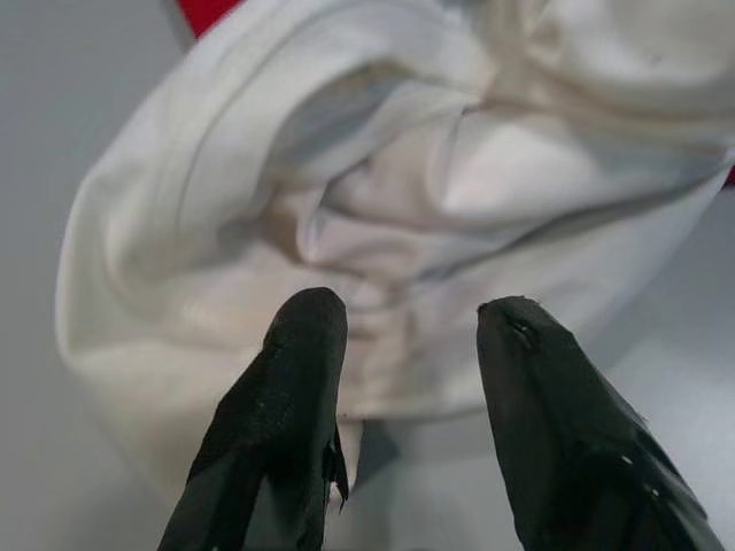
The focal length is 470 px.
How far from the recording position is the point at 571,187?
12.1 cm

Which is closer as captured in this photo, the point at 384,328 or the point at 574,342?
the point at 574,342

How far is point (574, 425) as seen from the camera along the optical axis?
0.063m

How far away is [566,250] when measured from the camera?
0.127 meters

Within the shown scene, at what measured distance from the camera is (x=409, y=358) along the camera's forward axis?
13.3cm

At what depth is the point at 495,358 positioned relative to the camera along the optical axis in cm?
8.4

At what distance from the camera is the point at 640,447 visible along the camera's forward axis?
6.0cm

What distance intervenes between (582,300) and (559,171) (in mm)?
35

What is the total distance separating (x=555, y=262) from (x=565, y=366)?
0.214 feet

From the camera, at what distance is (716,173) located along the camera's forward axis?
12.1 cm

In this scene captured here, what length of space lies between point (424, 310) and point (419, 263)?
0.045 ft

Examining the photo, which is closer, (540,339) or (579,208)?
(540,339)

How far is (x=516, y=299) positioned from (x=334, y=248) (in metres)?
0.071

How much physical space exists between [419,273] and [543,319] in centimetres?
6.1

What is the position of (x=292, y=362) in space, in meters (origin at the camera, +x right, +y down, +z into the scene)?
(-0.011, 0.012, 0.069)

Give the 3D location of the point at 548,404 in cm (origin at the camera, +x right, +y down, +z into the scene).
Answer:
(2.5, 1.8, 6.7)

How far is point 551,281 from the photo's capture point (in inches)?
4.97

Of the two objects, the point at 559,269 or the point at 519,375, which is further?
the point at 559,269

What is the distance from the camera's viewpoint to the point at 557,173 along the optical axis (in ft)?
0.402

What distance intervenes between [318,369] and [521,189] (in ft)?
0.274

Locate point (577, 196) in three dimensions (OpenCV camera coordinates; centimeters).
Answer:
(5.3, -2.2, 12.1)
